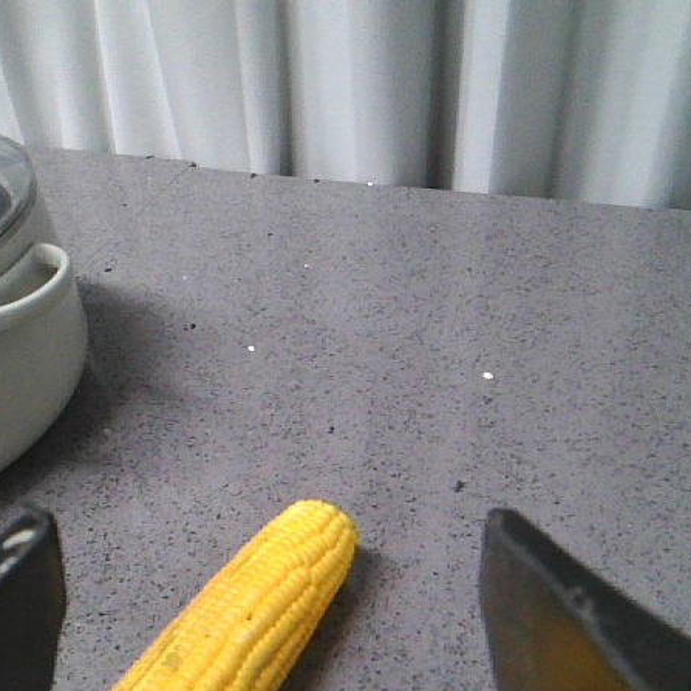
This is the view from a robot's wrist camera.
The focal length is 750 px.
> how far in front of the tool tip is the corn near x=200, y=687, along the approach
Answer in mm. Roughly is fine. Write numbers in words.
One hundred fourteen millimetres.
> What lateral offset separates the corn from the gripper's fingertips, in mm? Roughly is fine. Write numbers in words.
Twenty-five millimetres left.
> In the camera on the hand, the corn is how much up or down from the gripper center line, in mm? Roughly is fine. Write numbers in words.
One hundred thirty-five millimetres down.
